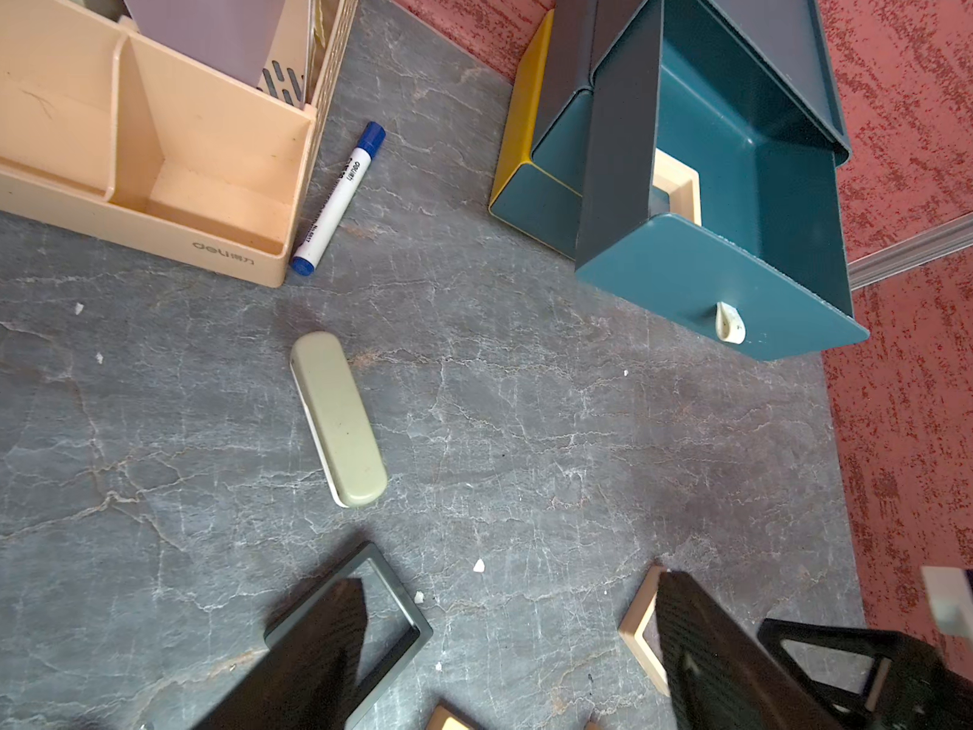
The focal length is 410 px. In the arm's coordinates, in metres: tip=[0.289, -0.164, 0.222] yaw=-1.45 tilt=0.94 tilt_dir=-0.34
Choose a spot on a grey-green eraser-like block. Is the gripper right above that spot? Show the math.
Grey-green eraser-like block: at (335, 414)
Where the gripper would land: (341, 545)
Error right in the image ≈ -0.020 m
Error up in the image ≈ 0.071 m
Image right, in the arm's axes = (cos(yaw), sin(yaw)) = (cos(-1.45), sin(-1.45)) = (0.121, -0.993)
Image up, in the arm's axes = (-sin(yaw), cos(yaw)) = (0.993, 0.121)
Move = error right × image right + error up × image up = -0.020 × (0.121, -0.993) + 0.071 × (0.993, 0.121) = (0.068, 0.028) m
New position = tip + move = (0.289, -0.164) + (0.068, 0.028) = (0.357, -0.136) m
Distance to move = √(0.068² + 0.028²) = 0.074 m
Lined up (within 0.02 m)? 0.074 ≥ 0.02, so no
